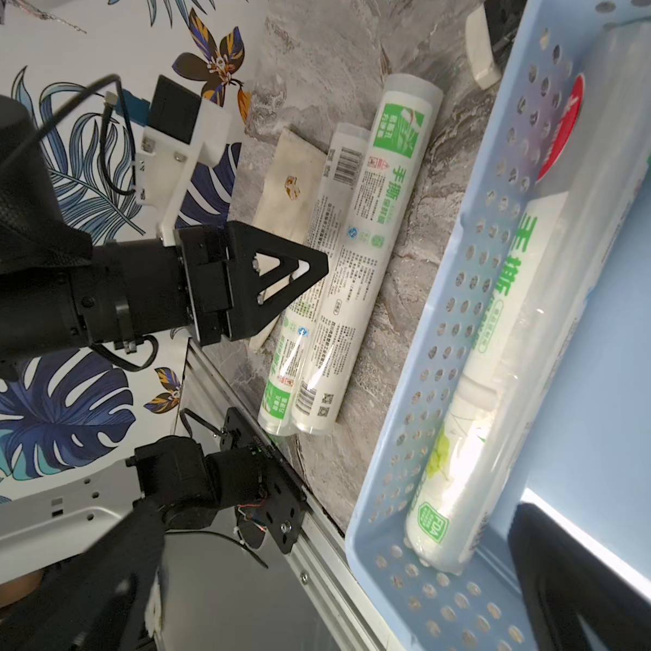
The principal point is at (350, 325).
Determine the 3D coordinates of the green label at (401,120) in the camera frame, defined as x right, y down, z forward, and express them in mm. [49, -154, 301]
